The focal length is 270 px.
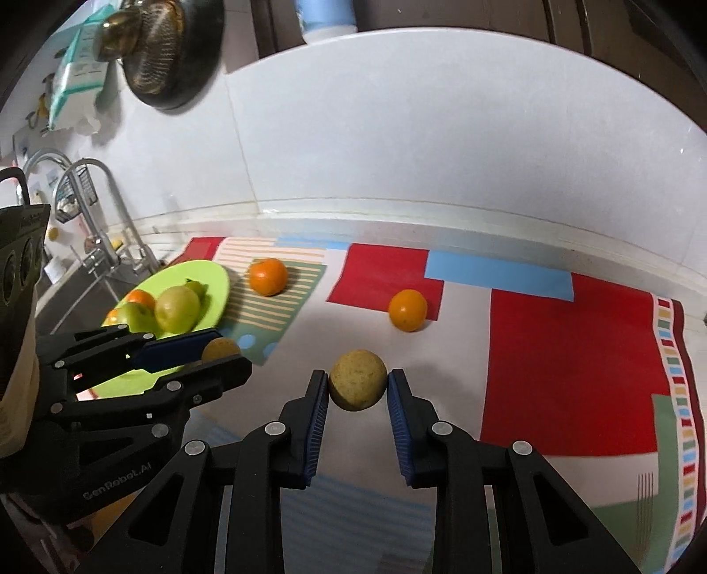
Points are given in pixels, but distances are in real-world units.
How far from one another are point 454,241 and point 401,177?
3.37 inches

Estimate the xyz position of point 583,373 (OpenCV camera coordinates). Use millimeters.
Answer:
(181, 56, 157)

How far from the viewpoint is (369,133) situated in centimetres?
23.2

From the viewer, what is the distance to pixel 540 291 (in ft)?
0.716

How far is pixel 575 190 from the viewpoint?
186 millimetres

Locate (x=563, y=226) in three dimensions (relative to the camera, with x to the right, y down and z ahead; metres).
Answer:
(0.215, -0.081, 0.217)

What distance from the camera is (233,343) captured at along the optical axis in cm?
14.6

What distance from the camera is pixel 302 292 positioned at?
0.273m

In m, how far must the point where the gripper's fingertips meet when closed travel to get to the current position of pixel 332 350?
0.089

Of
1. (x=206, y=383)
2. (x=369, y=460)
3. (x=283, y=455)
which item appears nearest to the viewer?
(x=283, y=455)

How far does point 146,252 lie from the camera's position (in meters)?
0.363

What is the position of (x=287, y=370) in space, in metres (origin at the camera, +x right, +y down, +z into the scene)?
(-0.055, 0.053, 0.206)

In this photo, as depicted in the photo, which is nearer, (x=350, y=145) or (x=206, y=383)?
(x=206, y=383)

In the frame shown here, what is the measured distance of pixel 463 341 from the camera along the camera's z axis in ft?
0.673

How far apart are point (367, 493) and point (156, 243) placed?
59.9 cm

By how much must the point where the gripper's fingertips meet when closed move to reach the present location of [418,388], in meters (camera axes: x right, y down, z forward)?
(0.042, 0.023, 0.053)

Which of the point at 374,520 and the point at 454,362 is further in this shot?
the point at 454,362

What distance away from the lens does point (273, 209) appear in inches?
13.23

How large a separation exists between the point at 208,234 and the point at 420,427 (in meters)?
0.439

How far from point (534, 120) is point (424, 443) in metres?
0.263

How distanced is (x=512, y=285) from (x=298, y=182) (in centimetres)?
26.4

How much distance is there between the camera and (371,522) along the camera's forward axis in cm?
11.8

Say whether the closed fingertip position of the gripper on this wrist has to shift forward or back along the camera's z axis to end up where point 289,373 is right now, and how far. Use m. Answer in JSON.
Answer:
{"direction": "forward", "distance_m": 0.074}

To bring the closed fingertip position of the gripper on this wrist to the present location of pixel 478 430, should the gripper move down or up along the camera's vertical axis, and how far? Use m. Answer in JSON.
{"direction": "down", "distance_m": 0.046}

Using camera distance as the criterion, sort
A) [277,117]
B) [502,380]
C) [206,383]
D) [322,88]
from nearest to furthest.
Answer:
1. [206,383]
2. [502,380]
3. [322,88]
4. [277,117]

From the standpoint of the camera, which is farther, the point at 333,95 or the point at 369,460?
the point at 333,95

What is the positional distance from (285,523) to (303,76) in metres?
0.372
